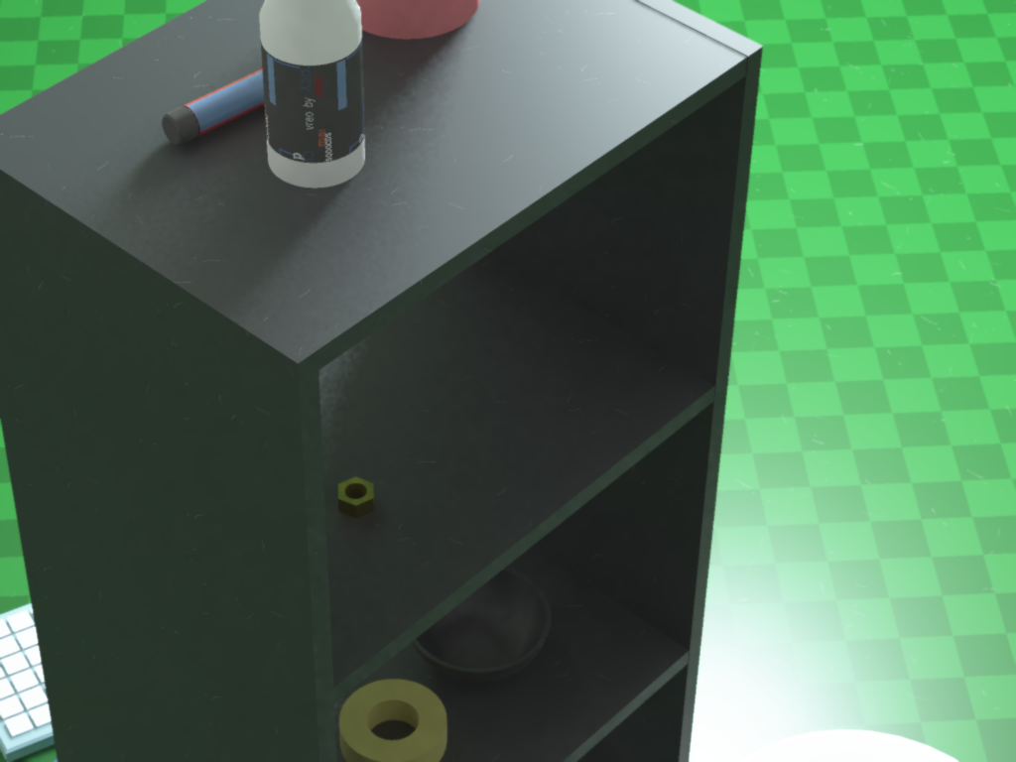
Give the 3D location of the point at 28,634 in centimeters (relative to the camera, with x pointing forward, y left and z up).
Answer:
(189.4, 36.4, -19.3)

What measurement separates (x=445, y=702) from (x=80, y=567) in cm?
28.8

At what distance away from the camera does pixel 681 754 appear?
5.466ft

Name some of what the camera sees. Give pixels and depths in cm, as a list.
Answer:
- nut [352,490]: 136.4 cm

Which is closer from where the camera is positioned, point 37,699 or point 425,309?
point 425,309

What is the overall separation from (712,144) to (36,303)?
1.205 feet

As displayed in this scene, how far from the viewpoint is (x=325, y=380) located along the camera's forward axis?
1437 millimetres

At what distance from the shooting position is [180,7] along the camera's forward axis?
2.547 metres

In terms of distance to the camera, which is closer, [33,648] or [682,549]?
[682,549]

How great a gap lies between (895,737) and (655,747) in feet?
0.777

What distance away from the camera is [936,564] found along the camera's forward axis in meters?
1.987

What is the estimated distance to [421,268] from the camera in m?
1.154

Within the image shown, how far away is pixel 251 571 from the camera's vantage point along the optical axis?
123.6cm

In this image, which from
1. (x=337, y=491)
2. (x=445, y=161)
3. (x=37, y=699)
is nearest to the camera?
(x=445, y=161)

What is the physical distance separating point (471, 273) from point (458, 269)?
341mm

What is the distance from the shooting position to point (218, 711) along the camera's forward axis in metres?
1.345

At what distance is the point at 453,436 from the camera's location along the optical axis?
1.404 m

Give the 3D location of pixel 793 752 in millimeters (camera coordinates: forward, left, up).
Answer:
(1820, -208, -271)
